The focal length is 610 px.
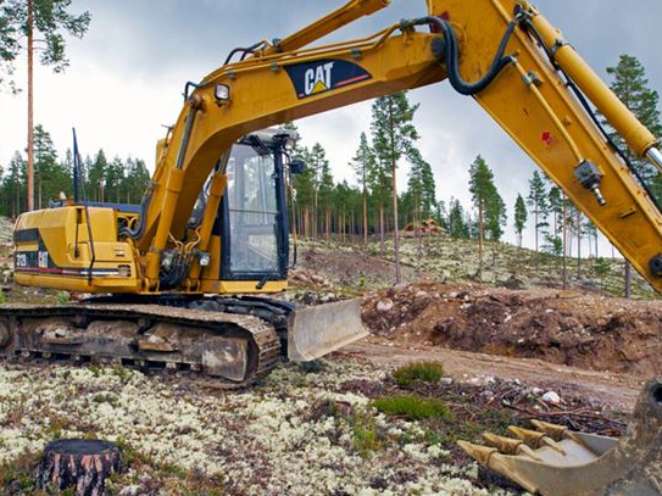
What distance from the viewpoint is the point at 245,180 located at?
9.40 meters

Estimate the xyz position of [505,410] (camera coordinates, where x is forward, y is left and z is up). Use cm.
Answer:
(733, -214, -198)

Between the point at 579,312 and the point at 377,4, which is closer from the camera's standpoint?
the point at 377,4

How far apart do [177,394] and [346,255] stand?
36.2m

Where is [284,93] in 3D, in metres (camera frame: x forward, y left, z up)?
(7.31, 0.54, 1.84)

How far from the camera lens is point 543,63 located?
16.2 feet

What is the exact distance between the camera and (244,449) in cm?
583

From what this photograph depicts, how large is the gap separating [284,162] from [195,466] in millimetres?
5341

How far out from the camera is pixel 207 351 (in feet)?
26.9

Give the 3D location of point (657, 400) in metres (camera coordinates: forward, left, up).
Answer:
(3.82, -2.12, -0.99)

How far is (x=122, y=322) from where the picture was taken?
9.05 metres

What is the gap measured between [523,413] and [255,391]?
3.33 m

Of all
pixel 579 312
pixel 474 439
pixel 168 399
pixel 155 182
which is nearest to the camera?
pixel 474 439

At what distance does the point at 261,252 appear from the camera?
9.44 meters

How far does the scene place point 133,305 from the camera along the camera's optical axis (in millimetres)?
9107

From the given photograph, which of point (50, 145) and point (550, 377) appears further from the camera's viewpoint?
point (50, 145)

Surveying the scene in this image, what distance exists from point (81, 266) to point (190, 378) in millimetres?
2454

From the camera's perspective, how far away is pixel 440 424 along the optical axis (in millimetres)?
6478

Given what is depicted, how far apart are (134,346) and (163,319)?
0.61 meters

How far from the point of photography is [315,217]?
238 feet

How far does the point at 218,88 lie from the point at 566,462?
5965 millimetres

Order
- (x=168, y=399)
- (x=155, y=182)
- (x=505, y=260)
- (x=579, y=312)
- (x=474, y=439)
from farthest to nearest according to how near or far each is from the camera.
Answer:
(x=505, y=260) > (x=579, y=312) > (x=155, y=182) > (x=168, y=399) > (x=474, y=439)

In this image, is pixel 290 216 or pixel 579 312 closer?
pixel 290 216
